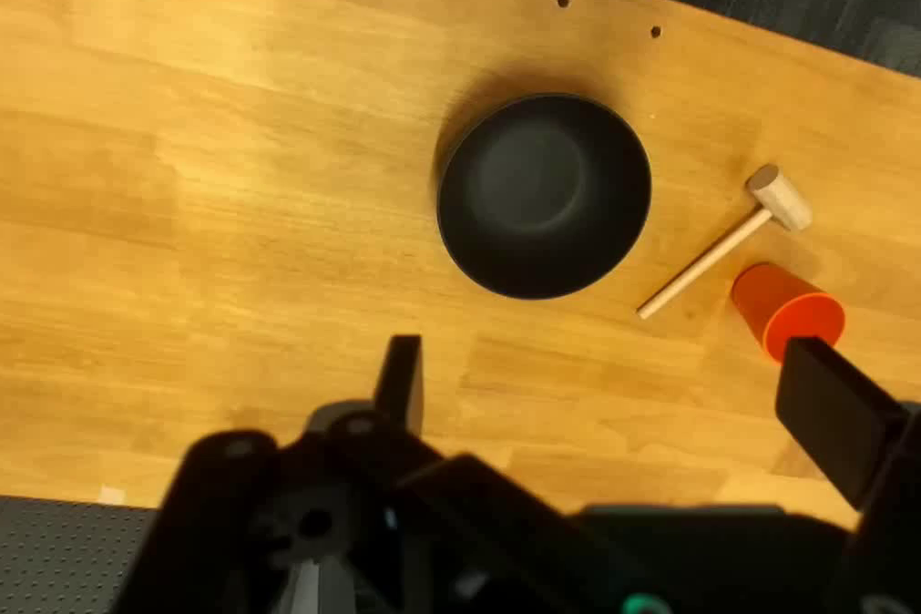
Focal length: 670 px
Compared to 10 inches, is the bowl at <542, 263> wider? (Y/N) N
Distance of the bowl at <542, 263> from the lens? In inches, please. 23.5 inches
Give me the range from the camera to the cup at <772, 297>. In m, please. 0.618 metres
